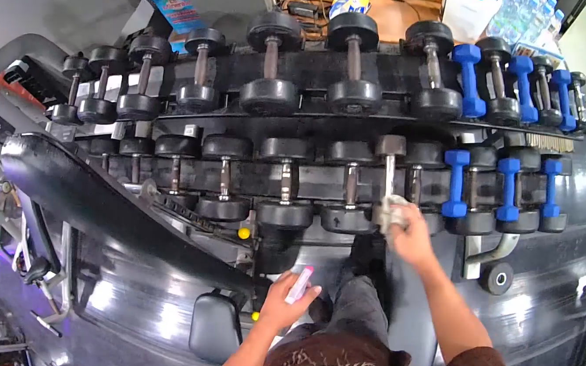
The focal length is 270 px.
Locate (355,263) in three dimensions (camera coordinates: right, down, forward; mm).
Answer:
(320, 415, 1326)

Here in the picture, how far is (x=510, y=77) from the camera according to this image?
0.666 m

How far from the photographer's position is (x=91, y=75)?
831 millimetres

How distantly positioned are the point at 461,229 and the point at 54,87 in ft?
7.766

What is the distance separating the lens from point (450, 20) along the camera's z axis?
0.645 m

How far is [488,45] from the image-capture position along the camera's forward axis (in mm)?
520

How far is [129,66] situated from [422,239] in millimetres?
1082

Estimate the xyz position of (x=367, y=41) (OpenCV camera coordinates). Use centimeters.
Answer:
(20.4, -38.0, 64.0)

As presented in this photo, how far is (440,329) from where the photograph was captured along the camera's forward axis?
38.4 cm

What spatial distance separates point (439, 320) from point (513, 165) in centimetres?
56.9

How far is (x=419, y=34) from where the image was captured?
1.779ft

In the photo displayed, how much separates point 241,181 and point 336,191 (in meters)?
0.345

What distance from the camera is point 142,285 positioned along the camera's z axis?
150.3 centimetres

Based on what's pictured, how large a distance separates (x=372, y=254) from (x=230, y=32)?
46.18 inches

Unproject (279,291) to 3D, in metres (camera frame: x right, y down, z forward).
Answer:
(-0.026, 0.205, 0.482)

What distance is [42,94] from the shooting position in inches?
48.19

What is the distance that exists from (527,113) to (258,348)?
89.8cm

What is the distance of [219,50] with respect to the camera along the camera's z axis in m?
0.723
